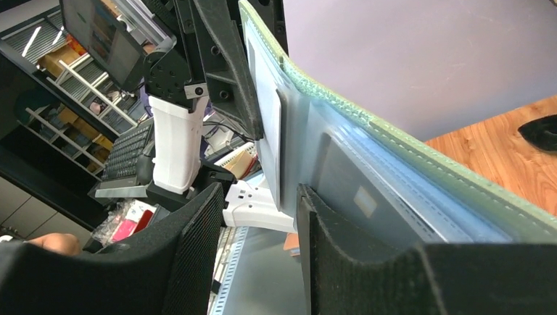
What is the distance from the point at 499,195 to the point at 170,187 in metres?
0.440

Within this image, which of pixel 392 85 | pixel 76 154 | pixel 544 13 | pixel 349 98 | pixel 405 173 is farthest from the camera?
pixel 76 154

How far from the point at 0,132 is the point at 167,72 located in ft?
15.448

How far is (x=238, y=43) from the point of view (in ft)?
0.543

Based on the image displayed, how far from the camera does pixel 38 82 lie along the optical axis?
378.0cm

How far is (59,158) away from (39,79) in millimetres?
1045

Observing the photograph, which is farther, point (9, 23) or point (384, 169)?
point (9, 23)

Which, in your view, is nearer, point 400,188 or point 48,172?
point 400,188

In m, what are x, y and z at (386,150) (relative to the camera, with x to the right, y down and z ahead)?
(0.033, -0.002, 0.097)

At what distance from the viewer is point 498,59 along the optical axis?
559mm

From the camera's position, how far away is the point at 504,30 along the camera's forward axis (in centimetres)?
52.6

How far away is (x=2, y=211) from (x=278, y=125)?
464.3 cm

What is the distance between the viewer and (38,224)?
3625 millimetres

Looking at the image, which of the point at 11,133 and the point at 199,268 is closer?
the point at 199,268

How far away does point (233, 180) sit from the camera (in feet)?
1.678

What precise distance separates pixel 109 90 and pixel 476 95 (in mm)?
4409

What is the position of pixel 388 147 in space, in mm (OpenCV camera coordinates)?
(34, -3, 96)

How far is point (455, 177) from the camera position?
8.5cm

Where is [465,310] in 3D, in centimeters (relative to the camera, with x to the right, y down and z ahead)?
(1.8, 1.5, 3.0)

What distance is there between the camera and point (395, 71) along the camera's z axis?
0.621 m

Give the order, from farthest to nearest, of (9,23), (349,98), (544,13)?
(9,23)
(349,98)
(544,13)

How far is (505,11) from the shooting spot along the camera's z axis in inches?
20.01

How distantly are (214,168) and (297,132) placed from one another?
1.342ft
